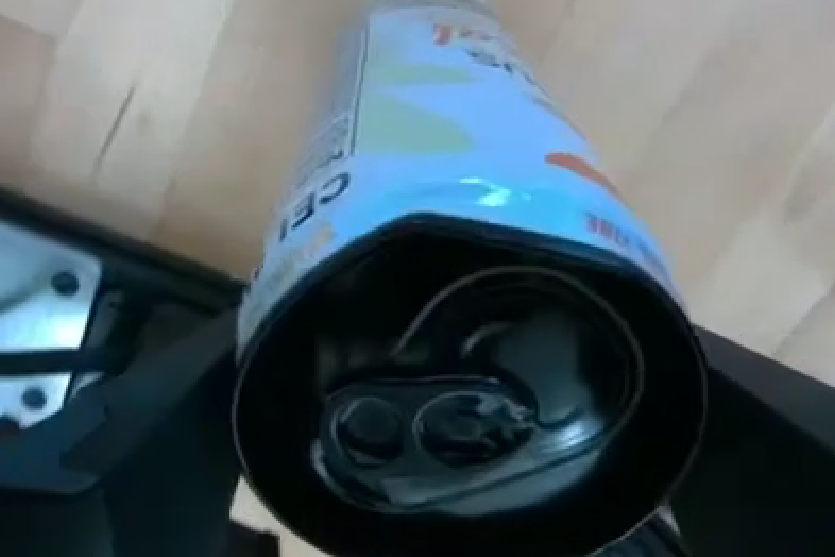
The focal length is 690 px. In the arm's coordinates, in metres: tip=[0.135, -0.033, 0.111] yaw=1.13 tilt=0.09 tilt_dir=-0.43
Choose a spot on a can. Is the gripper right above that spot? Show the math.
Can: pixel (472, 392)
Where the gripper would land: (435, 335)
Error right in the picture ≈ 0.002 m
Error up in the picture ≈ 0.011 m, after correcting for the viewing angle (in raw pixels, the point is below the landing spot)
Picture right, in the arm's axes = (cos(yaw), sin(yaw)) = (cos(1.13), sin(1.13)) = (0.427, 0.904)
Picture up, in the arm's axes = (-sin(yaw), cos(yaw)) = (-0.904, 0.427)
Move = error right × picture right + error up × picture up = 0.002 × (0.427, 0.904) + 0.011 × (-0.904, 0.427) = (-0.009, 0.007) m
Target = tip + move = (0.135, -0.033) + (-0.009, 0.007) = (0.126, -0.026) m
Distance to move = √((-0.009)² + 0.007²) = 0.011 m
Lined up (within 0.02 m)? 0.011 < 0.02, so yes
